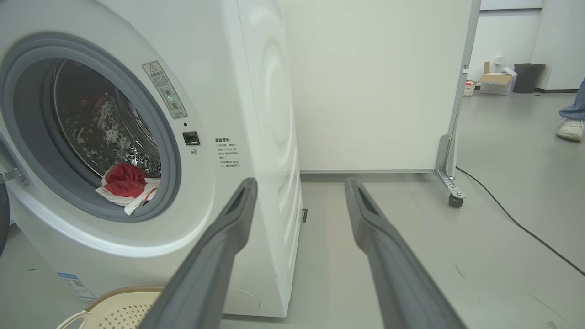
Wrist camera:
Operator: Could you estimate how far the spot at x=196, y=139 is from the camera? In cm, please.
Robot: Approximately 34.1 cm.
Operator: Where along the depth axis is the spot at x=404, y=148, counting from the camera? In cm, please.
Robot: Approximately 94.2 cm.
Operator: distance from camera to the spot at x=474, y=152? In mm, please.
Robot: Approximately 1233 mm.
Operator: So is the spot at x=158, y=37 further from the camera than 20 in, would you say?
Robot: Nope.
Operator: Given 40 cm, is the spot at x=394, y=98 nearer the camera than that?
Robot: Nope.
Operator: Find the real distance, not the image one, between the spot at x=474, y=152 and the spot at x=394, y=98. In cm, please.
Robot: Approximately 75.7 cm.
